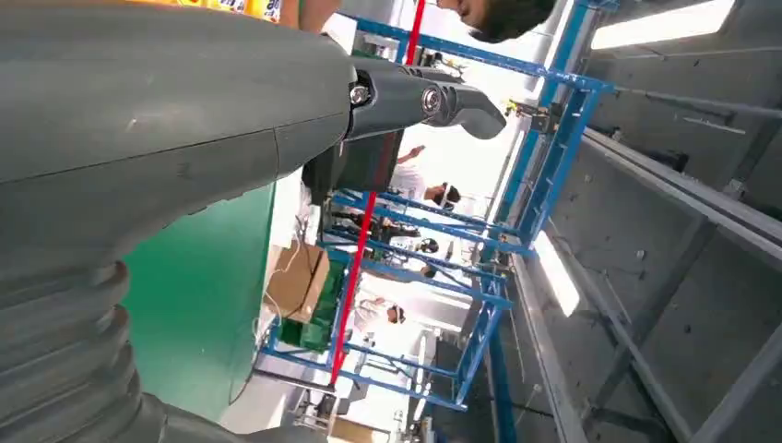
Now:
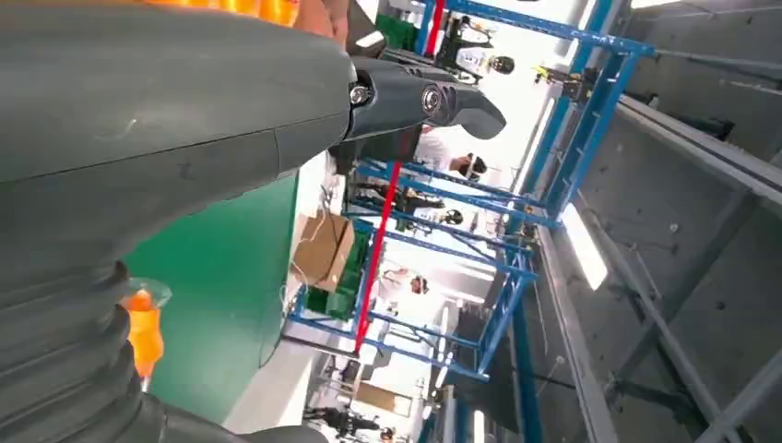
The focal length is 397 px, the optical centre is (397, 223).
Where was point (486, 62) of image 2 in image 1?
hidden
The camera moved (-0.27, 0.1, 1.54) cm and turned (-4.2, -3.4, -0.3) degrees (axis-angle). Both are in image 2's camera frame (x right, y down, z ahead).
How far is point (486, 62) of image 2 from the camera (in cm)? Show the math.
Same point in image 1: hidden, so can't triangulate
Depth ≈ 399.8 cm
